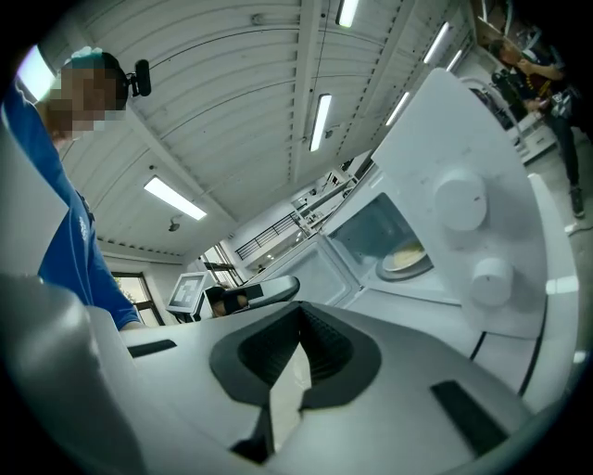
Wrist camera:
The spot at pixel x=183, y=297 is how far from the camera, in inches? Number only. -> 5.7
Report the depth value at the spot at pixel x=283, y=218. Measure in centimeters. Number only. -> 390.6
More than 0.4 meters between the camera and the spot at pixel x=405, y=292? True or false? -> false
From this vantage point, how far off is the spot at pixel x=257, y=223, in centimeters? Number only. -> 392.5
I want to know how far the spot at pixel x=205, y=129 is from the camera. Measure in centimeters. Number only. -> 125.8
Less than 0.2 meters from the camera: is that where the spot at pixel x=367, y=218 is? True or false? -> false
